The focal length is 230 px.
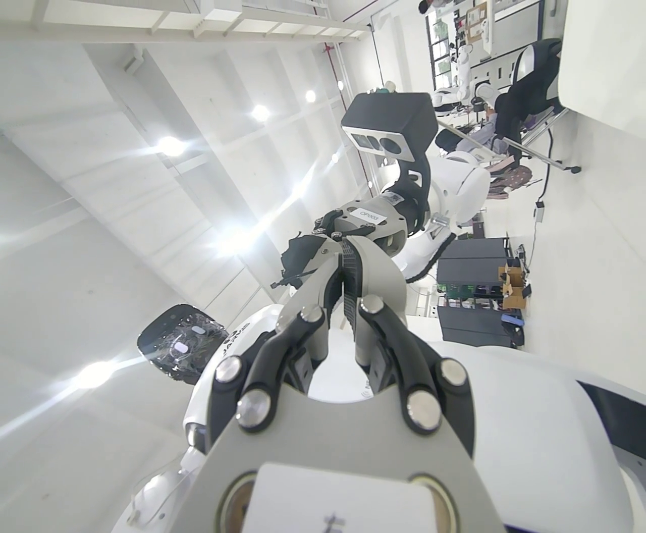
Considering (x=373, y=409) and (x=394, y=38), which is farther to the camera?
(x=394, y=38)

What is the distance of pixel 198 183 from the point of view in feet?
12.407

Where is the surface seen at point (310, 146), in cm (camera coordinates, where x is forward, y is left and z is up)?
(561.1, 80.9, 258.1)

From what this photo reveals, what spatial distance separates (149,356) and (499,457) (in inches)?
28.25

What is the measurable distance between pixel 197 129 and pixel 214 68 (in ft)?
3.772

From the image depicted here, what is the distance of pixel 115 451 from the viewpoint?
9.345 feet

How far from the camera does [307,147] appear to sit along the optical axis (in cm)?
552.7

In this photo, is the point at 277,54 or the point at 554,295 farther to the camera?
the point at 277,54

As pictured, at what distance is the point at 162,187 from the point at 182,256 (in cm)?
105.7

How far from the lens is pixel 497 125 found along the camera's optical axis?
2027 mm

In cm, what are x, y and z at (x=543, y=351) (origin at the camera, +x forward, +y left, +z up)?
(292.0, -261.1, -132.7)

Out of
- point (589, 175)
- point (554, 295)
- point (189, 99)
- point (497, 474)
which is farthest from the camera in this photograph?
point (189, 99)

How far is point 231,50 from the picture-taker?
13.386ft

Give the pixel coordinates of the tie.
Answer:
[287, 280]

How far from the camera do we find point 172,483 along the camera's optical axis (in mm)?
341

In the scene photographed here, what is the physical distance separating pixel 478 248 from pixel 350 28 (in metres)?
5.915

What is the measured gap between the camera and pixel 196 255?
368.7cm

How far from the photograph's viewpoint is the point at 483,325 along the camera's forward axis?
424.1cm
